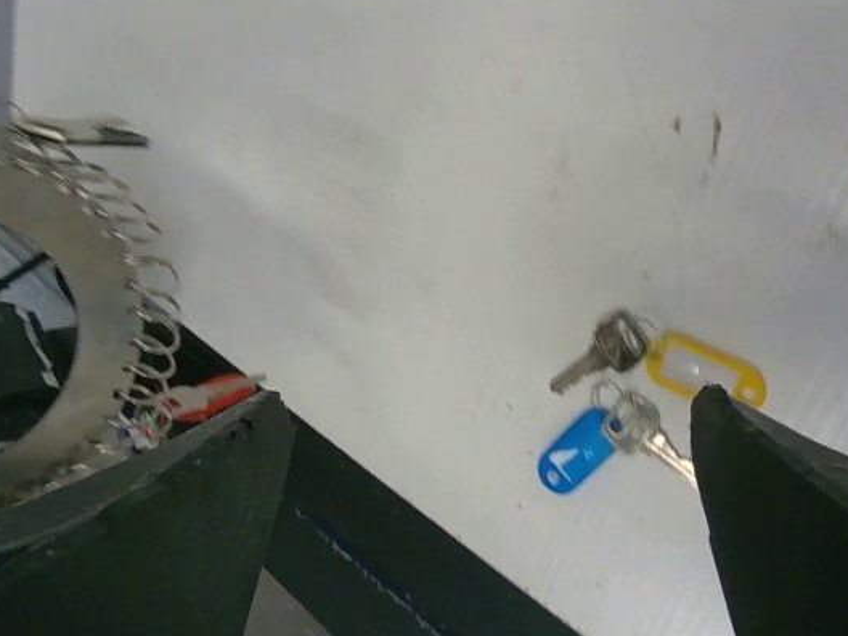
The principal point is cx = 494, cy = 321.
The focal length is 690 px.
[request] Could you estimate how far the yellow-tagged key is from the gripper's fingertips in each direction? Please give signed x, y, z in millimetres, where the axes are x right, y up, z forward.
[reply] 80, -3, 125
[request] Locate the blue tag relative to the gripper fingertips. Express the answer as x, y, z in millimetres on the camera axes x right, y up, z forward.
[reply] 43, -44, 153
